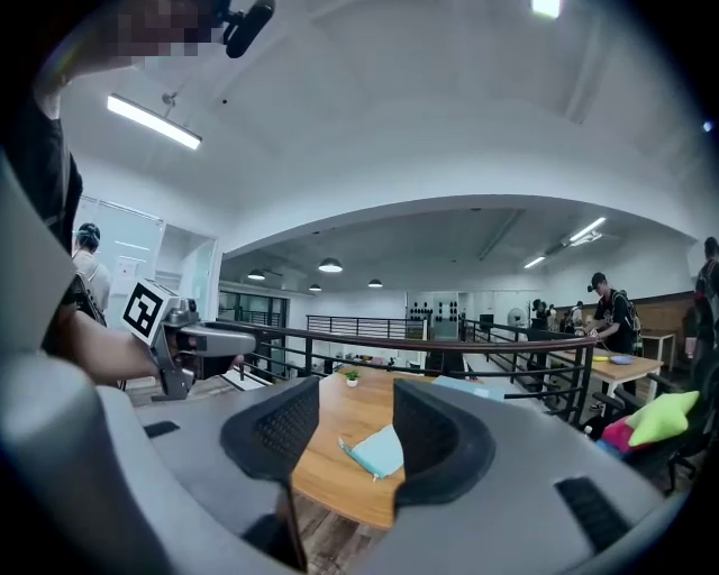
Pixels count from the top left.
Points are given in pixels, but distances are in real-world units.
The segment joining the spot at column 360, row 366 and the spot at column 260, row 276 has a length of 4.29 metres.
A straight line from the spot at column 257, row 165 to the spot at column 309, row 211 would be 1.66 metres long.
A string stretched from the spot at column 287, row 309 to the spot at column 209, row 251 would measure 4.54 metres.
